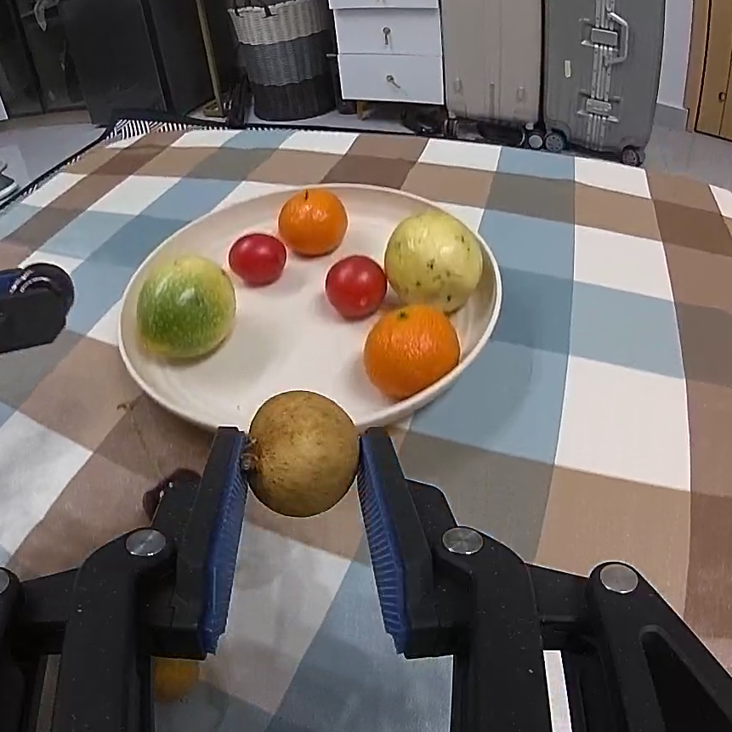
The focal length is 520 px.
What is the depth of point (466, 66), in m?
1.564
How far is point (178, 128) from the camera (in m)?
0.602
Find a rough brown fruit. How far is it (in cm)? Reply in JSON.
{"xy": [306, 452], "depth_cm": 11.7}
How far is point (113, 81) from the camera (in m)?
2.120
